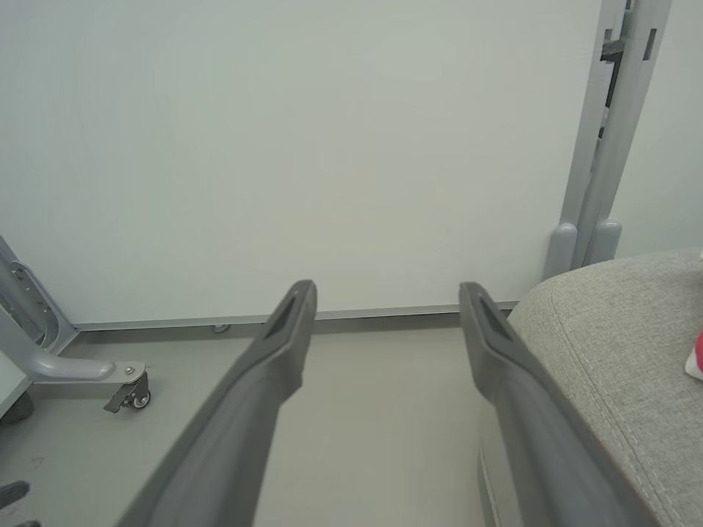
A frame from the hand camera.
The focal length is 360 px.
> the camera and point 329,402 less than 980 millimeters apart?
Yes
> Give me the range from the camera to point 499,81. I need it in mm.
436 millimeters
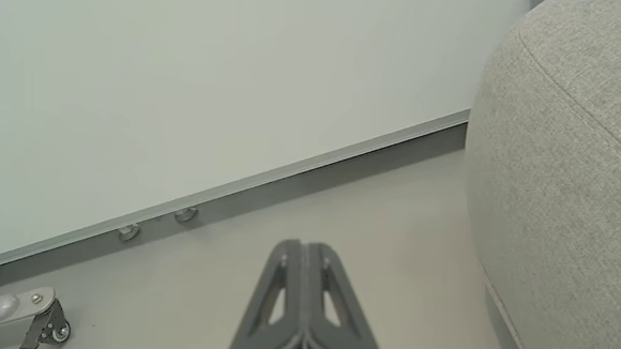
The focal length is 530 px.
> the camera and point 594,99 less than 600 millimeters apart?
Yes
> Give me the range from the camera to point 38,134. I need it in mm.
672 millimeters
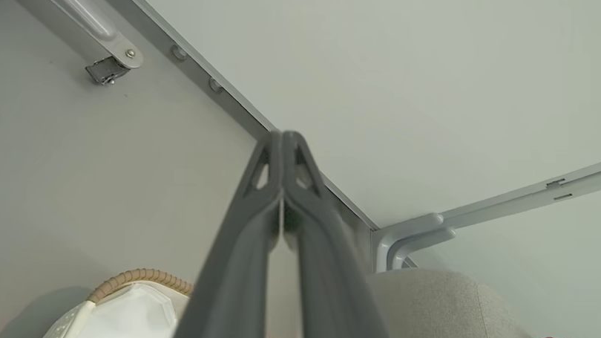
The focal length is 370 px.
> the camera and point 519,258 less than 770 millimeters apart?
No
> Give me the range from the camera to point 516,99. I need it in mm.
637 millimeters
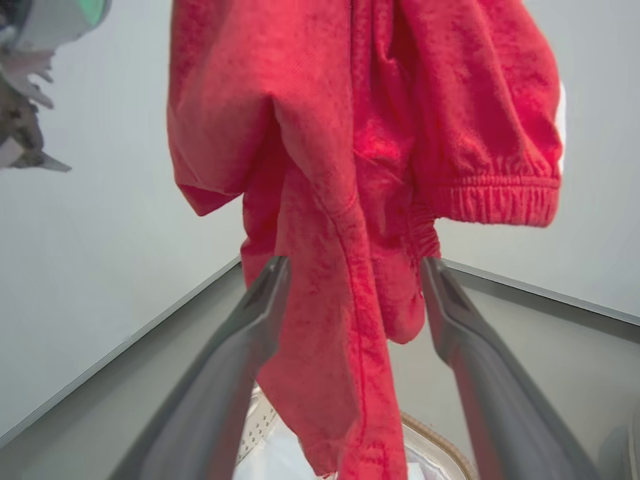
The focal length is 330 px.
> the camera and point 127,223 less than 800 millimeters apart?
Yes
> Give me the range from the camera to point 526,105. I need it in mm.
110 millimeters
